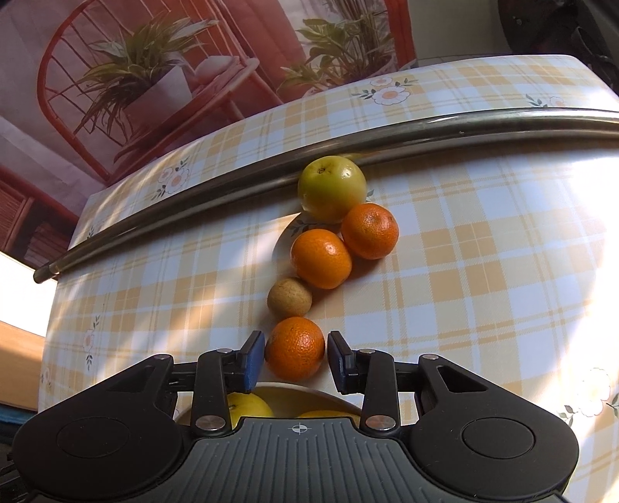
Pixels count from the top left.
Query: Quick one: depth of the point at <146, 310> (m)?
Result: 0.257 m
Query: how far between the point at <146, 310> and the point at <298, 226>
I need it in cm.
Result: 17.0 cm
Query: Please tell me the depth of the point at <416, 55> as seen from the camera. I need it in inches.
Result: 26.5 in
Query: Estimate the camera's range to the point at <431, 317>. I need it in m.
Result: 0.156 m
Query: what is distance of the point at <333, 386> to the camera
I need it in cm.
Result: 16.1 cm
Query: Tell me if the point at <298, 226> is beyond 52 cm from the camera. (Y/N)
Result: N
